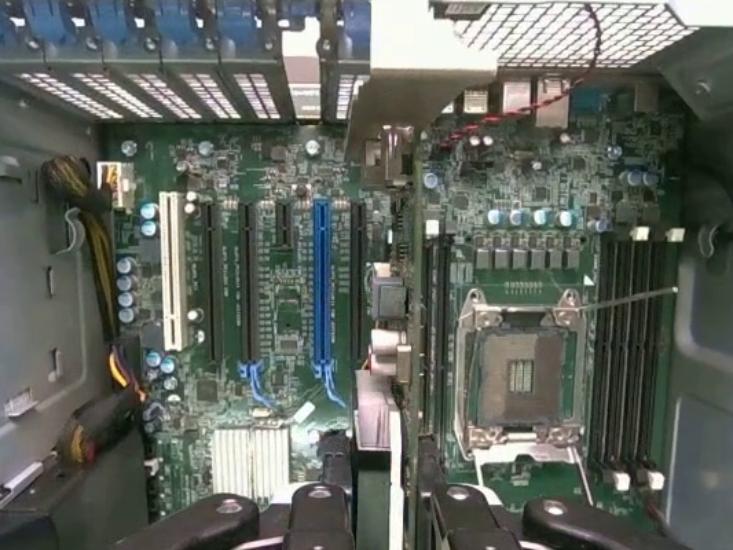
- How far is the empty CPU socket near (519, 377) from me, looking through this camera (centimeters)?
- 31.9 centimetres
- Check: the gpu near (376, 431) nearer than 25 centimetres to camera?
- Yes
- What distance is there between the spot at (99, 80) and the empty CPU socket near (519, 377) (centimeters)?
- 26.1 centimetres
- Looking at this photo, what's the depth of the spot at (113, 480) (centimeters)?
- 24.7 centimetres
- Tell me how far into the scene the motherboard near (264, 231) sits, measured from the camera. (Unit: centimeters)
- 30.2 centimetres
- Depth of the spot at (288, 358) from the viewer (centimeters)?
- 30.8 centimetres
